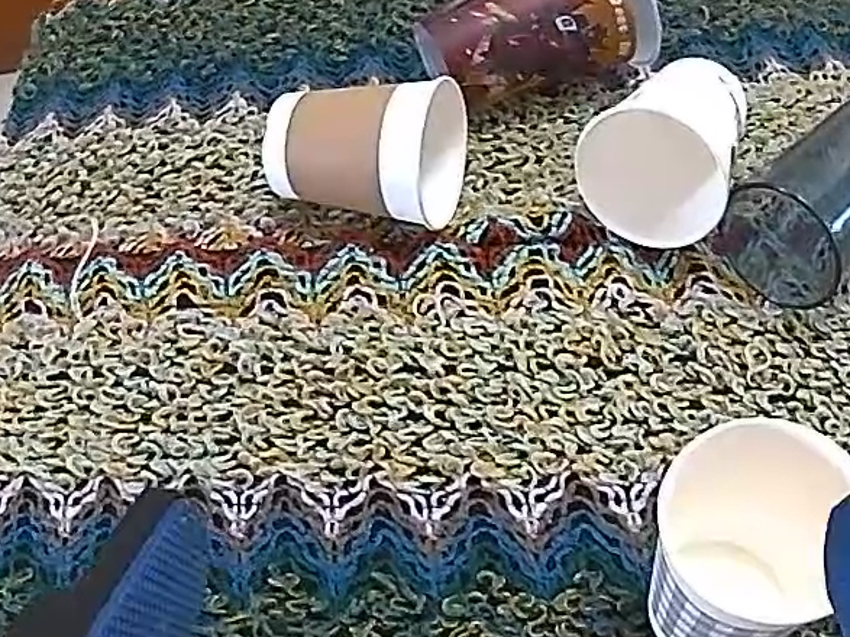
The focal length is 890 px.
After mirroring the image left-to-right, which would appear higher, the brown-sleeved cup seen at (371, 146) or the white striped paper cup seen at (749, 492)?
the brown-sleeved cup
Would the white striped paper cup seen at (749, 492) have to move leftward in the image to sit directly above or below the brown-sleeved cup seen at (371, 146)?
yes
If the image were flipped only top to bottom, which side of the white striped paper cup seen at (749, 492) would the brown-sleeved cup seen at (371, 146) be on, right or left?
left
